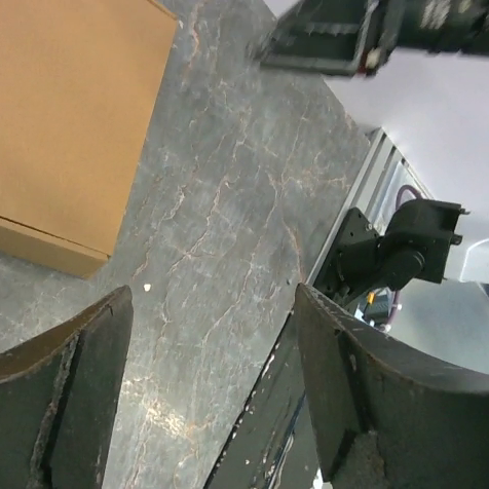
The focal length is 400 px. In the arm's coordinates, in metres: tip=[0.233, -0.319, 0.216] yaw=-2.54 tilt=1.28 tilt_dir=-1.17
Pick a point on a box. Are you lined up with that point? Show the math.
Box: pixel (19, 98)
Spot straight below the gripper: (67, 346)
Error right in the image ≈ -0.069 m
Error up in the image ≈ 0.158 m
Image right, in the arm's axes = (cos(yaw), sin(yaw)) = (cos(-2.54), sin(-2.54)) = (-0.824, -0.566)
Image up, in the arm's axes = (-sin(yaw), cos(yaw)) = (0.566, -0.824)
Move = error right × image right + error up × image up = -0.069 × (-0.824, -0.566) + 0.158 × (0.566, -0.824) = (0.146, -0.091) m
Goal = tip + move = (0.233, -0.319) + (0.146, -0.091) = (0.379, -0.410) m
Length of the move = √(0.146² + (-0.091)²) = 0.172 m
Lined up (within 0.02 m)? 0.172 ≥ 0.02, so no
